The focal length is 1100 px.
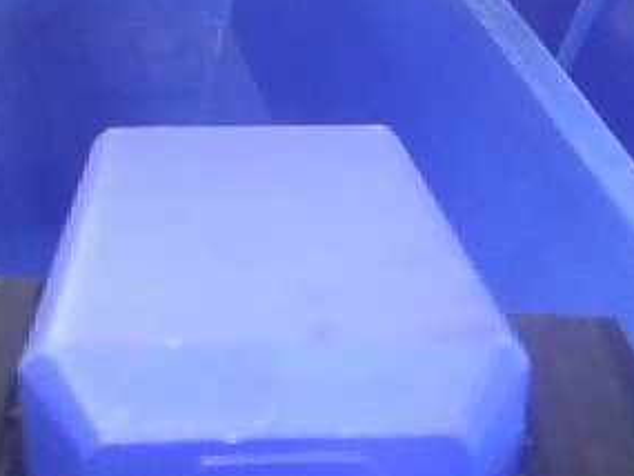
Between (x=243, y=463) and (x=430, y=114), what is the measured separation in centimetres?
36.7

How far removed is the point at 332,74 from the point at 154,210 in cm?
41.2

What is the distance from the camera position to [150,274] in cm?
10.5

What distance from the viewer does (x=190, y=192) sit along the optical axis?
0.408 ft

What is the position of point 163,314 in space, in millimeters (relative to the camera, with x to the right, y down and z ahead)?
(-14, 7, 98)

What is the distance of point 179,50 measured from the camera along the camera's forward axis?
24.58 inches

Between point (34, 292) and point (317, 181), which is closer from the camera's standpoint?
point (34, 292)

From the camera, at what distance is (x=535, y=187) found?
15.08 inches

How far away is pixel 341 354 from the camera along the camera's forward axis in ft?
0.302

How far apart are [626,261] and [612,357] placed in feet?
0.822

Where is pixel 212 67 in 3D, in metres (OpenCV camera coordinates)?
(-0.060, -0.097, 0.619)

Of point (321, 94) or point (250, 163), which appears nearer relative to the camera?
point (250, 163)

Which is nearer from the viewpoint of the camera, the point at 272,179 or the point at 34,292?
the point at 34,292

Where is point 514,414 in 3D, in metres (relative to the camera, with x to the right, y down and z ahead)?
(0.016, 0.015, 0.095)

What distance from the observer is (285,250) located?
111 millimetres

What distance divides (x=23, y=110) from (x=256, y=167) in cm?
45.6

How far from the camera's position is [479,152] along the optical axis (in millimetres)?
413

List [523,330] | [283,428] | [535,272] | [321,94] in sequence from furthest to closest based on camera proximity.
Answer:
[321,94] > [535,272] > [523,330] > [283,428]

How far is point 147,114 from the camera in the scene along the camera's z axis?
578 millimetres

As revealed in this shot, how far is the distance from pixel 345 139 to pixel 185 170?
2.4 centimetres

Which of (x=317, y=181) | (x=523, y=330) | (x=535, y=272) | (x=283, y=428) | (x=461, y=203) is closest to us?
(x=283, y=428)

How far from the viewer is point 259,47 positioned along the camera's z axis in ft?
1.981
